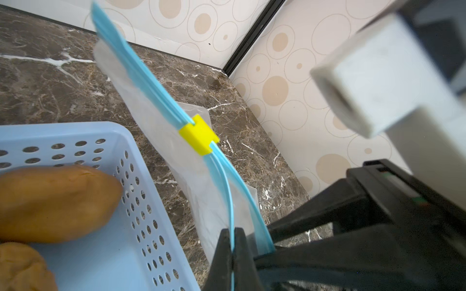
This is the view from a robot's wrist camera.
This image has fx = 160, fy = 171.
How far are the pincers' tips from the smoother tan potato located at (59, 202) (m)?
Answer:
0.140 meters
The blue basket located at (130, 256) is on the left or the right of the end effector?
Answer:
left
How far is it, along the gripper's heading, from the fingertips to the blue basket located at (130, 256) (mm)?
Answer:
46 millimeters
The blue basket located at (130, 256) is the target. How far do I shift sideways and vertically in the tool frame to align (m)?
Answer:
0.111 meters left; 0.095 meters down
